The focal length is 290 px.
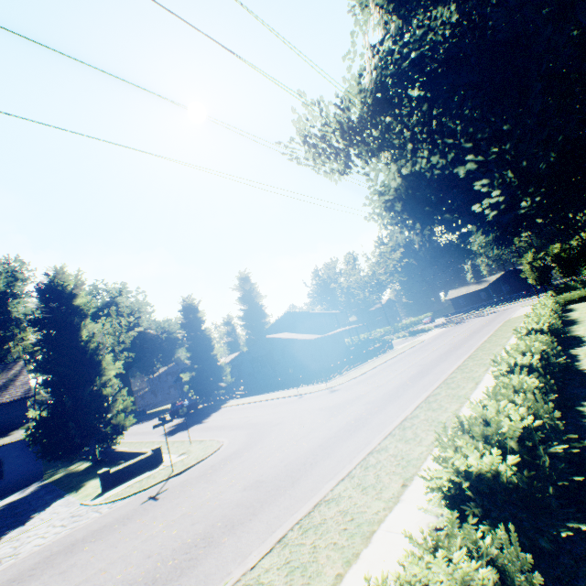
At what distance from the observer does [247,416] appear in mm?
22703

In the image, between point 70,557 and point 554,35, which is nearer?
point 554,35

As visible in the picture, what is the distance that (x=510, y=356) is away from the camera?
10.6 m

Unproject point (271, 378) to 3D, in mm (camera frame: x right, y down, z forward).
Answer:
(-2885, 11477, 39281)

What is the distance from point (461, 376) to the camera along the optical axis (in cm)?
1458

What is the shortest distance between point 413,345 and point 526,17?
105ft

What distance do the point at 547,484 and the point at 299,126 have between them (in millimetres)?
12992

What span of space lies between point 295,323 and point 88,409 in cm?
3152

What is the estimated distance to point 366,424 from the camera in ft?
40.1

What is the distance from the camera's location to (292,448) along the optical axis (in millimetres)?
12070

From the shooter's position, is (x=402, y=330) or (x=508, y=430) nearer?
(x=508, y=430)

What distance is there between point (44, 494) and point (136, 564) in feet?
52.6

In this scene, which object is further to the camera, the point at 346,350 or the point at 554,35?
the point at 346,350

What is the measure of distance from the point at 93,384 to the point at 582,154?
29348 mm

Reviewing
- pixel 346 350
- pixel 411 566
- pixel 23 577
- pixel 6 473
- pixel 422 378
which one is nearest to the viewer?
pixel 411 566

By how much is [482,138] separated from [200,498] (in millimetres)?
16930

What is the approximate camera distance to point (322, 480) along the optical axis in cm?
855

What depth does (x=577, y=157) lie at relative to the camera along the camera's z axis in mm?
9656

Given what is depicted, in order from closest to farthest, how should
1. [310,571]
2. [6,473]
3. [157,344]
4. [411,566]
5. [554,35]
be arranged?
1. [411,566]
2. [310,571]
3. [554,35]
4. [6,473]
5. [157,344]

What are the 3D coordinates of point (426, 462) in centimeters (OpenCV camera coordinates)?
(342, 436, 752)

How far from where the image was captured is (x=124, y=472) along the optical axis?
14.8 metres

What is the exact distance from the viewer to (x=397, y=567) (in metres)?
4.64

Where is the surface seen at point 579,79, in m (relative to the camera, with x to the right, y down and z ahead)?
(6.63, -4.95, 6.79)
